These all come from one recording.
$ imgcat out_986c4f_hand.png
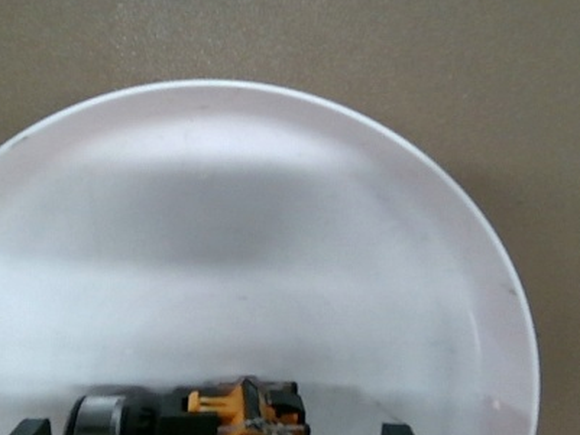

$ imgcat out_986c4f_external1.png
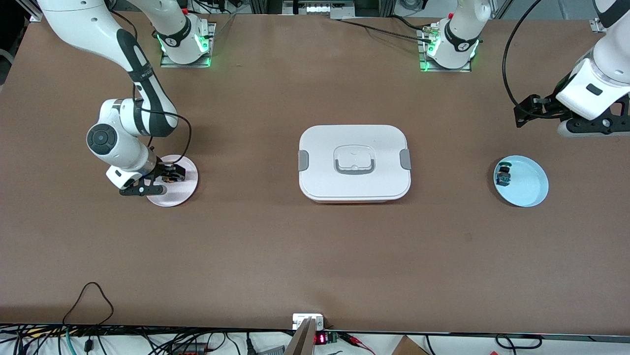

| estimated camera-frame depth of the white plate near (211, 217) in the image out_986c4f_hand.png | 6.3 inches |
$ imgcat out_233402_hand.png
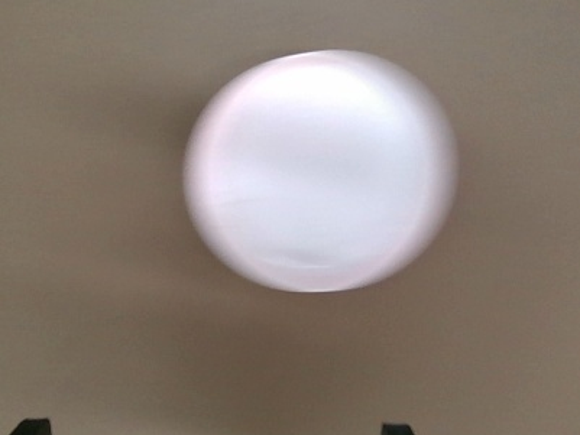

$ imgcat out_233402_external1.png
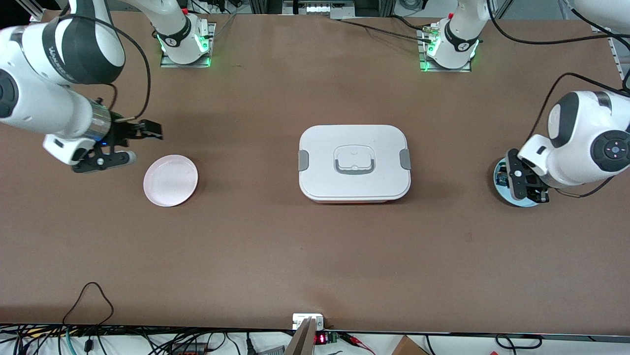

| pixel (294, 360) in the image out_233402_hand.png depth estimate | 19.3 inches |
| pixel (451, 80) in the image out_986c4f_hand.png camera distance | 6.4 inches |
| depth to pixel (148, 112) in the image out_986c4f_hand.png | 5.7 inches |
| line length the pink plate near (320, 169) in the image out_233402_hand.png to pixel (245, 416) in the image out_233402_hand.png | 9.4 inches |
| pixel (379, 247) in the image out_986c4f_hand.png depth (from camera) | 6.5 inches |
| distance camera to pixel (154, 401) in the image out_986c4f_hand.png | 6.4 inches |
